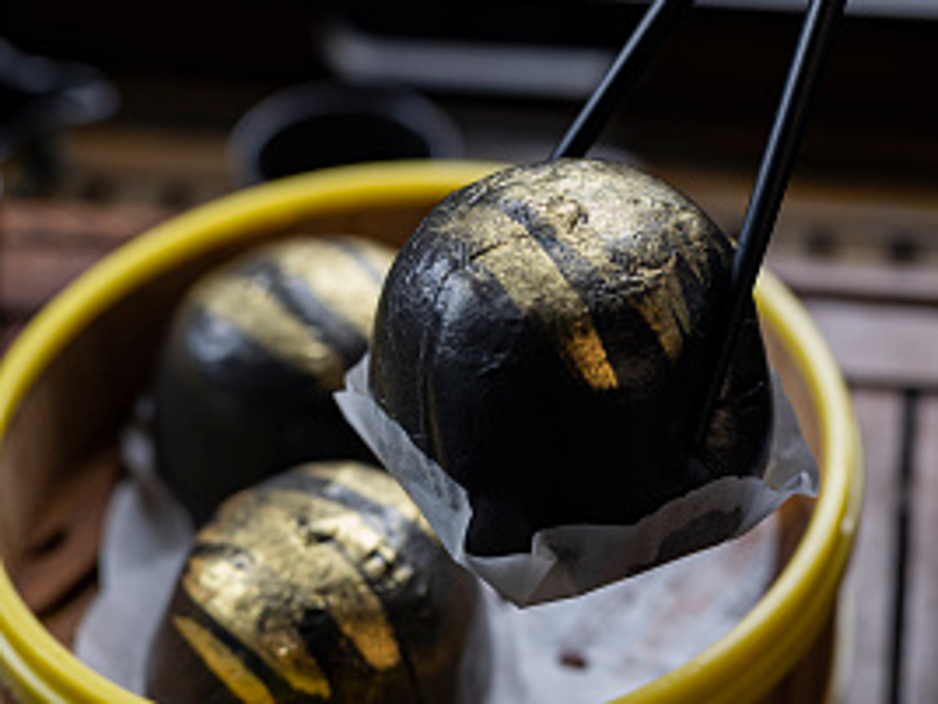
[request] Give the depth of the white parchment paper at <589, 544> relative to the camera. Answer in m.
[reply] 0.478 m.
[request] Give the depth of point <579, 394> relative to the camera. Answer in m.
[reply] 0.467 m.
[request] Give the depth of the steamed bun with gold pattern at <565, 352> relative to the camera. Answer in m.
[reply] 0.467 m.
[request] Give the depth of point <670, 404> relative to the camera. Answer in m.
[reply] 0.475 m.
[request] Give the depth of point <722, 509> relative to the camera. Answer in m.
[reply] 0.489 m.
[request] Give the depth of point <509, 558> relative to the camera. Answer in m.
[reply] 0.477 m.
